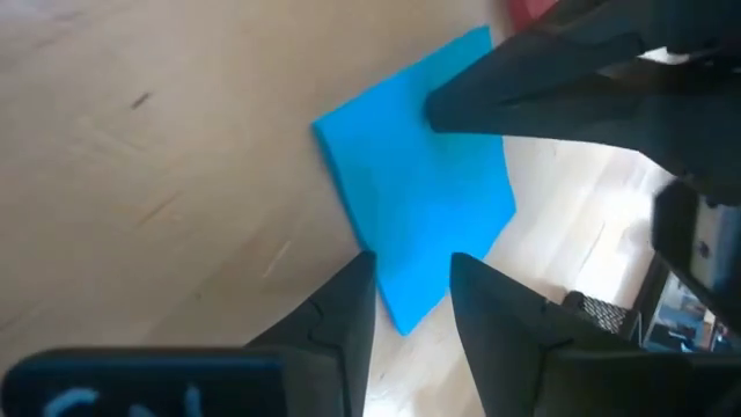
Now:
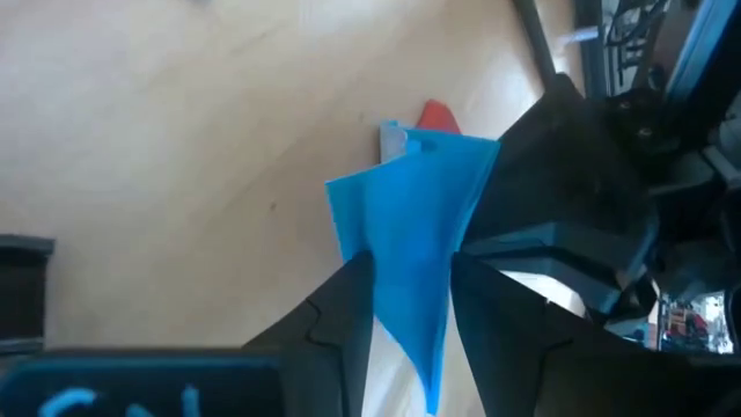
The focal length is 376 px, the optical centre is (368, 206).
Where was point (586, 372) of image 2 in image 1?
on the gripper
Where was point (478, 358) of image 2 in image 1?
on the gripper
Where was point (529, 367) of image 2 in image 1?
on the gripper
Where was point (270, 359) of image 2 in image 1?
on the gripper
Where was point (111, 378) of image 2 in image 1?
on the gripper
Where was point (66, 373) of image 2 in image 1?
on the gripper
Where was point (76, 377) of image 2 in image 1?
on the gripper
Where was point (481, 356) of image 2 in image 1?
on the gripper
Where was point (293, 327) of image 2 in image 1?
on the gripper
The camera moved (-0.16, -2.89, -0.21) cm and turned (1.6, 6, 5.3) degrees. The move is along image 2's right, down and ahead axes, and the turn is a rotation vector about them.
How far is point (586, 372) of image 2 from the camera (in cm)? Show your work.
Match in image 1: it moves with the camera, so can't triangulate
Depth: about 4.7 cm
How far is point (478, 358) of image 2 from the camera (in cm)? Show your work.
Match in image 1: it moves with the camera, so can't triangulate
Depth: about 8.1 cm
